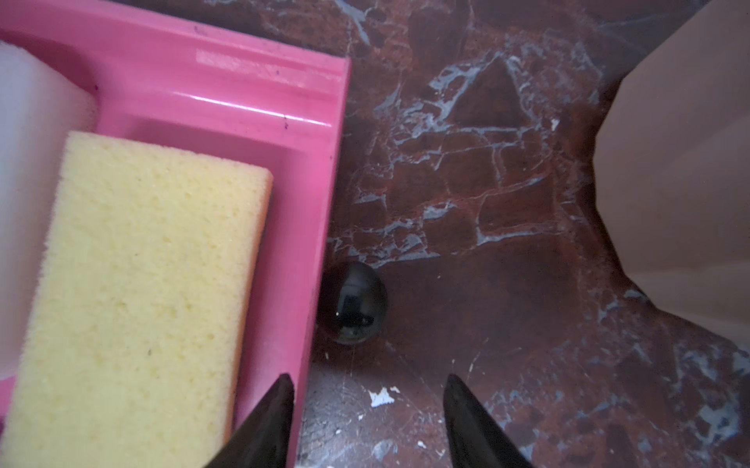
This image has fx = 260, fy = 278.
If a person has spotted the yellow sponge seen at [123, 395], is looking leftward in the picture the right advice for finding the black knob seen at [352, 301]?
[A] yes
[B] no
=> B
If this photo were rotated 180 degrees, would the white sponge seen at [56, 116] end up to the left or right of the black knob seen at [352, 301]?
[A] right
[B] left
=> A
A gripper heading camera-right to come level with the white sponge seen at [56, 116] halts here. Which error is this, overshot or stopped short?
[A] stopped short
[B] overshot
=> B
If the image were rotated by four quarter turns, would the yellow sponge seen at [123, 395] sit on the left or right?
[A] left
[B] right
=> A
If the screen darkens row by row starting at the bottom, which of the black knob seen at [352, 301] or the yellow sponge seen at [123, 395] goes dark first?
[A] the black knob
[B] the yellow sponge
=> B
